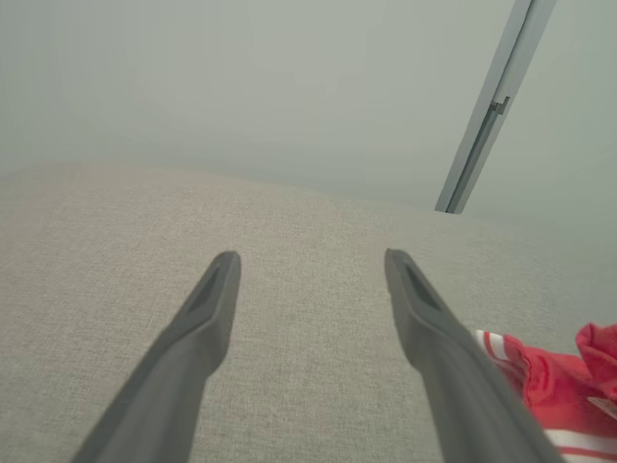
Seen from the camera, the spot at (329, 210) lies at a depth of 42.2 centimeters.
Subtracting the depth of the spot at (458, 340) from that of the spot at (529, 144) gives 66.5 centimeters.
Measured from the camera, the spot at (612, 196) is 77.9 centimeters away.
As for the spot at (356, 78) and the spot at (329, 361), the farther away is the spot at (356, 78).
The photo places the spot at (226, 151) at a depth of 72.7 centimeters.
The estimated distance from the spot at (458, 340) to the spot at (356, 78) is 66.9 centimeters.
Taking depth into account, the spot at (529, 144) and the spot at (226, 151) are 62.6 centimeters apart.
